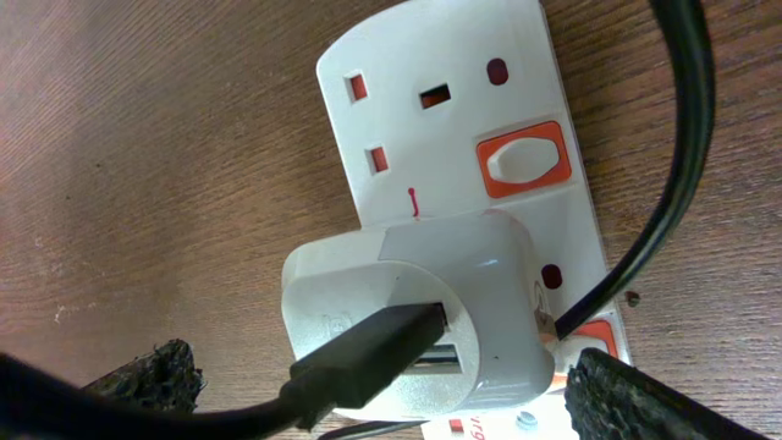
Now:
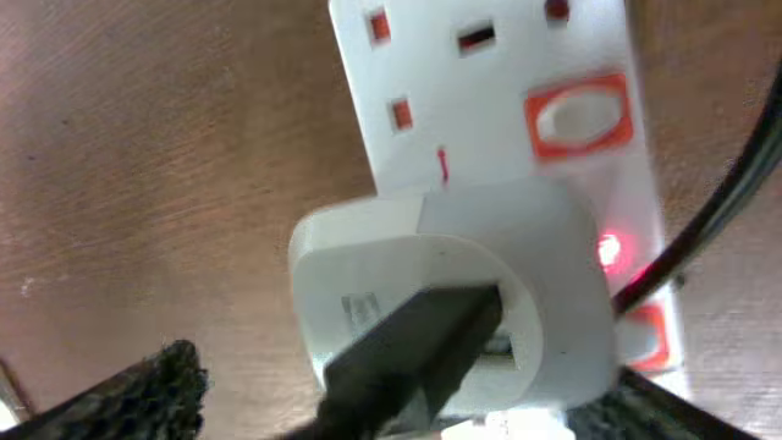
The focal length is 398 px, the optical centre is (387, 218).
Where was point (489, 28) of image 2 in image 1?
[445, 87]
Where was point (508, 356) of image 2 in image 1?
[456, 363]
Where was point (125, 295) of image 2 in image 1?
[146, 320]
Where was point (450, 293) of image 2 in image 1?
[402, 310]
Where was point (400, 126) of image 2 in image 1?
[377, 169]
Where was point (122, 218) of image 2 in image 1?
[146, 250]
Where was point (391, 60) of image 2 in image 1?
[368, 114]
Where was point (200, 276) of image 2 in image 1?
[214, 302]
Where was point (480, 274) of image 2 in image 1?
[428, 294]
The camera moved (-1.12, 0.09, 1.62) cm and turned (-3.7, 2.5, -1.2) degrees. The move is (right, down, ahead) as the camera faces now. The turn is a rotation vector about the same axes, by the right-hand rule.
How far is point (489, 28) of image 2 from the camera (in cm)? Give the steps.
In image 1: (445, 87)
Lens distortion: small
Without the rotation = (445, 87) rotated by (3.7, -2.5, 1.2) degrees = (432, 60)
Parallax in x = 432 - 489 = -57 px
Pixels from centre = 432 - 387 = 45 px
Depth = (focal length * move right - pixels from centre * move ahead) / parallax = (398 * (-1.12) - 45 * 1.62) / (-57) = (-445.76 - 72.9) / (-57) = -518.66 / (-57) = 9.1 cm
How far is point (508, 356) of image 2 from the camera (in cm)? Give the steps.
In image 1: (456, 363)
Lens distortion: small
Without the rotation = (456, 363) rotated by (3.7, -2.5, 1.2) degrees = (434, 335)
Parallax in x = 434 - 508 = -74 px
Pixels from centre = 434 - 387 = 47 px
Depth = (focal length * move right - pixels from centre * move ahead) / parallax = (398 * (-1.12) - 47 * 1.62) / (-74) = (-445.76 - 76.14) / (-74) = -521.9 / (-74) = 7.1 cm
